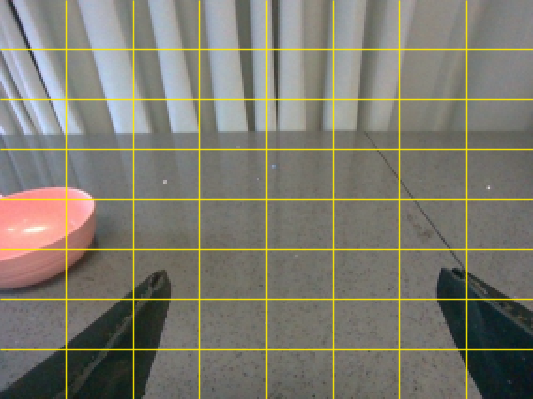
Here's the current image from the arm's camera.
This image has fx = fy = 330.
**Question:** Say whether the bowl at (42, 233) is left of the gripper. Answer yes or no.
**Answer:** Yes

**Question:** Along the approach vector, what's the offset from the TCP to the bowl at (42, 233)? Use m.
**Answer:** 0.235 m

